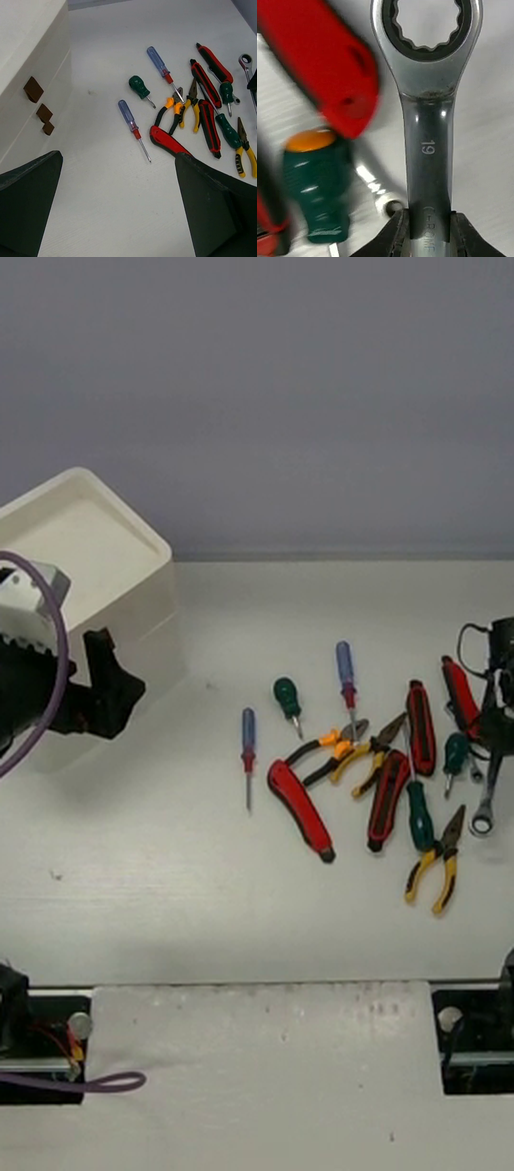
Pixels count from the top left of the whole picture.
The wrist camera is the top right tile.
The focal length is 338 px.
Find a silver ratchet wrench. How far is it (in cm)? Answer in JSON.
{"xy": [431, 139], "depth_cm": 12.3}
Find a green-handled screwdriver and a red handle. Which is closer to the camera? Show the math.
Green-handled screwdriver: at (315, 194), depth ≈ 16.3 cm
Red handle: at (305, 50), depth ≈ 14.1 cm
Depths: 14.1 < 16.3
Closer to the camera: red handle
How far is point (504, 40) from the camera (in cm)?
16.8
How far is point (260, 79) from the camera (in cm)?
16.3
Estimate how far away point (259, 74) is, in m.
0.16
